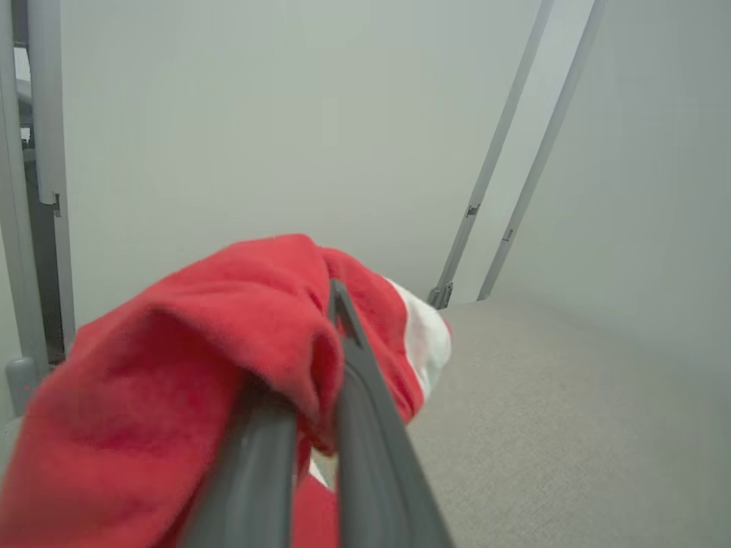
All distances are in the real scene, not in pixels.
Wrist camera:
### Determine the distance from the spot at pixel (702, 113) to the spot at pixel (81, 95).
about 41.2 inches

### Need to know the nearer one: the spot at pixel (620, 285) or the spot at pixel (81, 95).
the spot at pixel (81, 95)

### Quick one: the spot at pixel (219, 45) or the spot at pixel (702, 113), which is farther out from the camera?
the spot at pixel (702, 113)

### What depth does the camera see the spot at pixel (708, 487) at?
about 19.0 inches

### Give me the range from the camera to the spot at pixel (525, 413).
about 19.9 inches

